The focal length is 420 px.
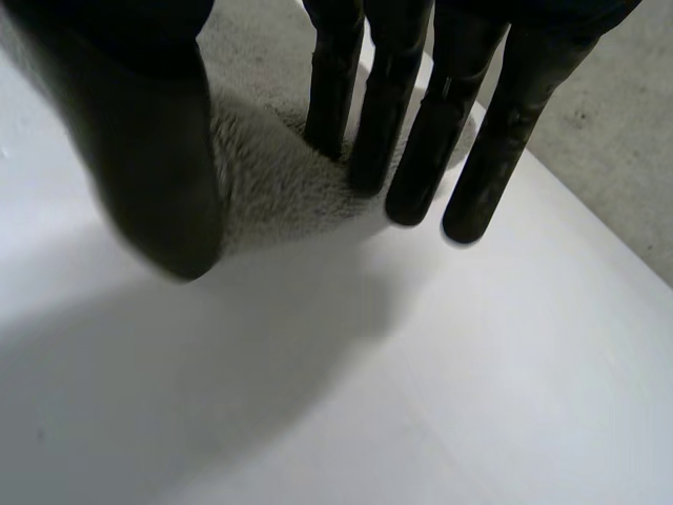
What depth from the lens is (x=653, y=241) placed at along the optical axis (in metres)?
0.54

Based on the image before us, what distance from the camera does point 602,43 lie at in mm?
524

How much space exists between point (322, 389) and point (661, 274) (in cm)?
59.3

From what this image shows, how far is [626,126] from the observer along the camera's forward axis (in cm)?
52.9

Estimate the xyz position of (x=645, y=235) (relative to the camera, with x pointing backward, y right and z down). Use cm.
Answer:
(-54.4, 41.4, -1.8)

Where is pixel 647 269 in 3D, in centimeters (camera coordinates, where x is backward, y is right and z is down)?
(-52.7, 40.4, 2.7)

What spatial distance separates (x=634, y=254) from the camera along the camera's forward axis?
21.48 inches

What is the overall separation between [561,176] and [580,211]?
0.247ft

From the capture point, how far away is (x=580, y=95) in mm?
549

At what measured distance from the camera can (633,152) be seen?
1.743ft

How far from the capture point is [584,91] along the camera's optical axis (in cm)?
54.6

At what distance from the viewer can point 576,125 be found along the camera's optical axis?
22.07 inches

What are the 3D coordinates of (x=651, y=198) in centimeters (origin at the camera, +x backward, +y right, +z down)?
(-53.2, 41.3, -6.6)

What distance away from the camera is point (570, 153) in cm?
57.3
